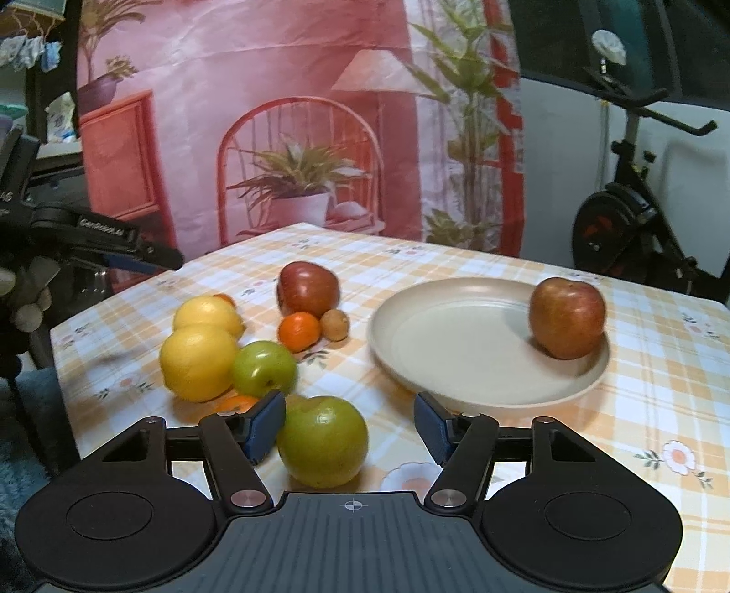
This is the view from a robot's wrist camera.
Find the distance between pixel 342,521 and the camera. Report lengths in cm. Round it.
5 centimeters
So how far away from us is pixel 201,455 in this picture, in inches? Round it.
3 inches
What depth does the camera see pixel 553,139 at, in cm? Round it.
115 centimeters
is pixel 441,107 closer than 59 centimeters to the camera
No
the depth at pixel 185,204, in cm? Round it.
70 centimeters
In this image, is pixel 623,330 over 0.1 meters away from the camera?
Yes
